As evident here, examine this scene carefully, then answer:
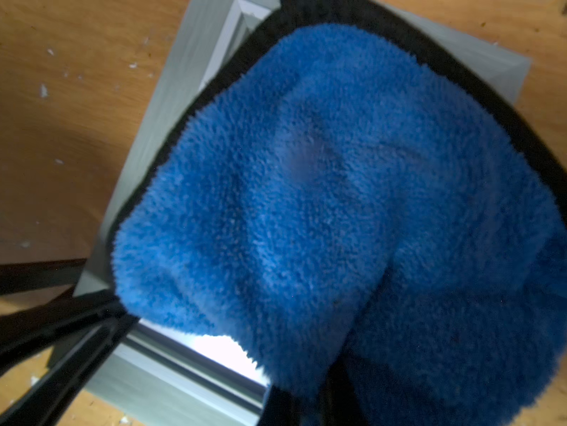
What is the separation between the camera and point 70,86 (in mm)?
142

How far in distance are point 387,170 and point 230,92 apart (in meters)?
0.06

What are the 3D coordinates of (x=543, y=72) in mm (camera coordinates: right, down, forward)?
(127, -64, 109)

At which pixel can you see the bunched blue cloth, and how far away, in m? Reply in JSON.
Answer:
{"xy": [325, 203], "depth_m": 0.080}

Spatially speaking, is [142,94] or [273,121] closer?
[273,121]

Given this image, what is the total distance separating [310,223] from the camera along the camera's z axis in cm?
7.9

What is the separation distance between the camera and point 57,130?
14.1cm

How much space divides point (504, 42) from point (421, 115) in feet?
0.26

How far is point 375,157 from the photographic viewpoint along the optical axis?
83 mm

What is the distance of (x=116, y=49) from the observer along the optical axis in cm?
13.9

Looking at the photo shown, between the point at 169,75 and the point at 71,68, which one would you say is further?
the point at 71,68

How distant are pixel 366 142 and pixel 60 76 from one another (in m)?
0.17

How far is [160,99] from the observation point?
11.8 centimetres

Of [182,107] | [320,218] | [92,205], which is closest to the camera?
[320,218]

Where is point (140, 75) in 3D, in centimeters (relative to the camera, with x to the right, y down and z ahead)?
(-7.9, -7.1, 13.6)

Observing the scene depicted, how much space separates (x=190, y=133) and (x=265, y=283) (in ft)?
0.17

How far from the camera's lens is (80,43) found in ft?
0.47

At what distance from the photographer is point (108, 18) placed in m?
0.14
